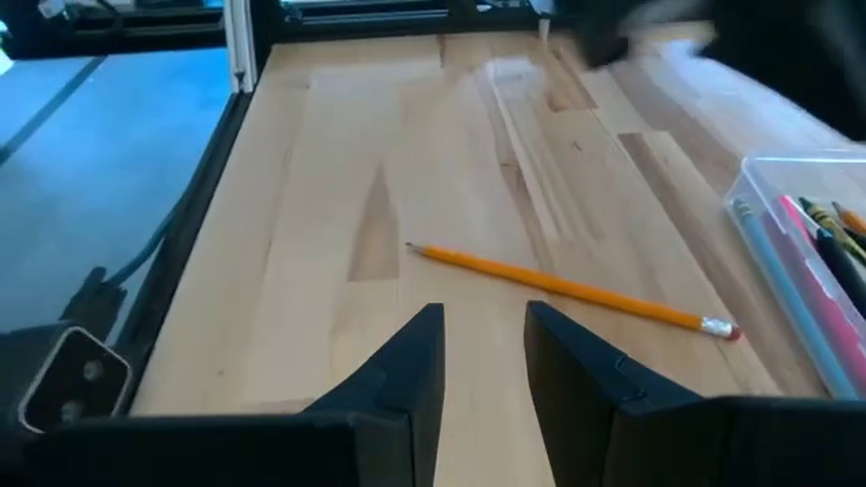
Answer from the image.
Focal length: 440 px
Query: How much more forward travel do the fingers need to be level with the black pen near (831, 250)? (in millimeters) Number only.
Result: 149
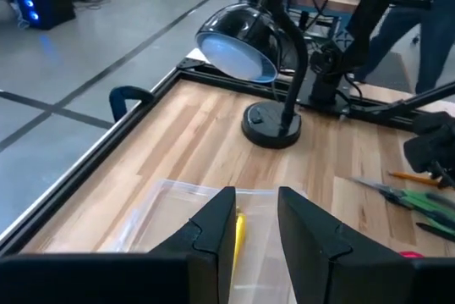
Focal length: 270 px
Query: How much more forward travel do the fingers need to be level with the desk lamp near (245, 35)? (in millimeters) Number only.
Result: 278
